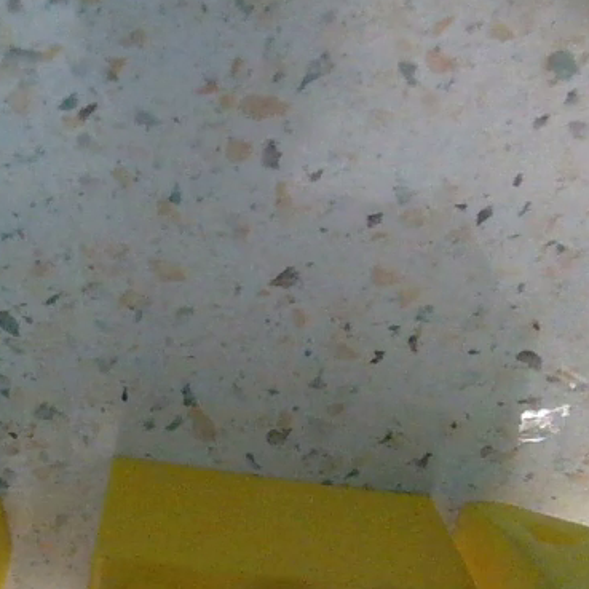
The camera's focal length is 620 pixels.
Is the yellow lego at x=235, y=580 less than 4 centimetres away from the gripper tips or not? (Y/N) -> Y
